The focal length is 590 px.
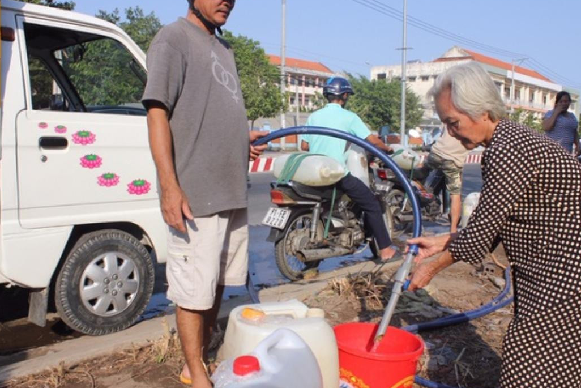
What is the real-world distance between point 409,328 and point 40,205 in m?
2.49

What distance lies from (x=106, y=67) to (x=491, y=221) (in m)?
3.46

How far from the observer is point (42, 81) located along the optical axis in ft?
14.0

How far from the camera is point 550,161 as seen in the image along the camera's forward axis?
225 cm

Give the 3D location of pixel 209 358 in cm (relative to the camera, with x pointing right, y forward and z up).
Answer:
(-49, 357, -99)

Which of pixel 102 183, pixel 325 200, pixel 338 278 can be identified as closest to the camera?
pixel 102 183

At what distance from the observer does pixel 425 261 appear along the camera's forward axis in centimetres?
555

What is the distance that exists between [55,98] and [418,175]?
5.80 m

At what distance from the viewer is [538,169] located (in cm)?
224

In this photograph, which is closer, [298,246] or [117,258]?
[117,258]

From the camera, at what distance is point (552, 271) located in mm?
2265

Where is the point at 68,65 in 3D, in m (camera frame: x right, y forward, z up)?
(-1.77, 4.72, 1.02)

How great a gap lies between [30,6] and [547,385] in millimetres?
3627

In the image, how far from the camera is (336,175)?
5746 millimetres

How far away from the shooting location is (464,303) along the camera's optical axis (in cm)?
481

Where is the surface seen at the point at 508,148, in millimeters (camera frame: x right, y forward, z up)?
(832, 2267, 175)

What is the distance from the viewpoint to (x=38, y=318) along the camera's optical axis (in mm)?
3822

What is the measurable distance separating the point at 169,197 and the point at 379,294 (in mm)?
2445

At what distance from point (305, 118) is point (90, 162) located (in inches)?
2010

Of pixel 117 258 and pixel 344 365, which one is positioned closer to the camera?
pixel 344 365

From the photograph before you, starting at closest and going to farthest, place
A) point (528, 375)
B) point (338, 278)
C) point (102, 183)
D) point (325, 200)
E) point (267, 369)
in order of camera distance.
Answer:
point (267, 369) → point (528, 375) → point (102, 183) → point (338, 278) → point (325, 200)

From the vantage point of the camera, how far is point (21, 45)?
368cm
